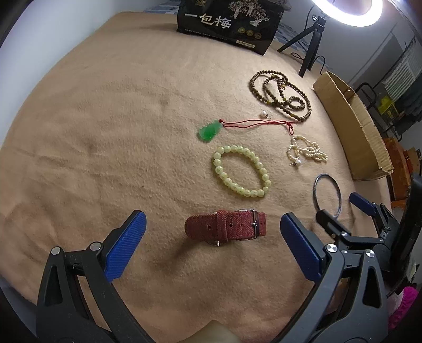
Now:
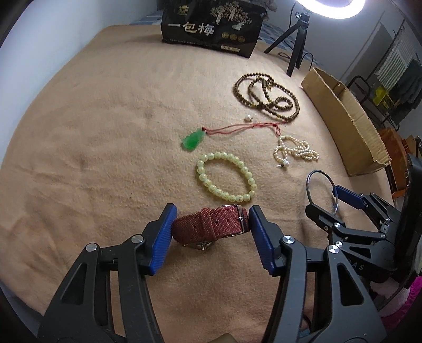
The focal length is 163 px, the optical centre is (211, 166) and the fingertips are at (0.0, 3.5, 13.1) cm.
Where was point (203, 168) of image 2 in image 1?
[219, 160]
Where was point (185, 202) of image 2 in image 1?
[200, 194]
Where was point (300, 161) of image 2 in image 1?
[310, 162]
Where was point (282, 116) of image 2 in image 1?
[295, 115]
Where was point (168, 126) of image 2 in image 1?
[185, 115]
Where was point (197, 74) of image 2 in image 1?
[213, 66]
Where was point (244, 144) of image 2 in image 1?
[260, 140]
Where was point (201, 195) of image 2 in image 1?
[217, 188]
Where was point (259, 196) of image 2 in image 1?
[272, 193]
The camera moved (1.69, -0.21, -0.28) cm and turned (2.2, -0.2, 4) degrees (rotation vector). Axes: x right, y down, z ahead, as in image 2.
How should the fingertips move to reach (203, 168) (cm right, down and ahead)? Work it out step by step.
Same point in image 1: (219, 160)
Lens distortion: small
With the camera's turn undone = (219, 160) rotated by (-2.2, 0.2, -4) degrees = (219, 166)
Disparity in x = 219 − 203 = 16 px
Pixels from centre = 219 − 211 = 8 px
Depth = (focal length × move right − pixels from centre × move ahead) ÷ disparity = (163 × 1.69 − 8 × (-0.28)) ÷ 16 = (275.47 − (-2.24)) ÷ 16 = 277.71 ÷ 16 = 17.4 cm
Right of the camera = (x − centre x) × depth ÷ focal length = (203 − 211) × 17.4 ÷ 163 = -0.9 cm
Down from the camera = (y − centre y) × depth ÷ focal length = (168 − 166) × 17.4 ÷ 163 = 0.2 cm
From the fingertips = (right, down, depth) − fingertips = (-0.9, 0.2, 17.4) − (0.0, 3.5, 13.1) = (-0.9, -3.3, 4.3) cm
If I closed now, would that point be between the fingertips? no
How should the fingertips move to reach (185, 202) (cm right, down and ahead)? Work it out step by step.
Same point in image 1: (200, 194)
Lens distortion: small
With the camera's turn undone = (200, 194) rotated by (-2.2, 0.2, -4) degrees = (203, 201)
Disparity in x = 203 − 185 = 18 px
Pixels from centre = 203 − 211 = -8 px
Depth = (focal length × move right − pixels from centre × move ahead) ÷ disparity = (163 × 1.69 − (-8) × (-0.28)) ÷ 18 = (275.47 − 2.24) ÷ 18 = 273.23 ÷ 18 = 15.2 cm
Right of the camera = (x − centre x) × depth ÷ focal length = (185 − 211) × 15.2 ÷ 163 = -2.4 cm
Down from the camera = (y − centre y) × depth ÷ focal length = (202 − 166) × 15.2 ÷ 163 = 3.4 cm
From the fingertips = (right, down, depth) − fingertips = (-2.4, 3.4, 15.2) − (0.0, 3.5, 13.1) = (-2.4, -0.1, 2.1) cm
If I closed now, would that point be between the fingertips? no
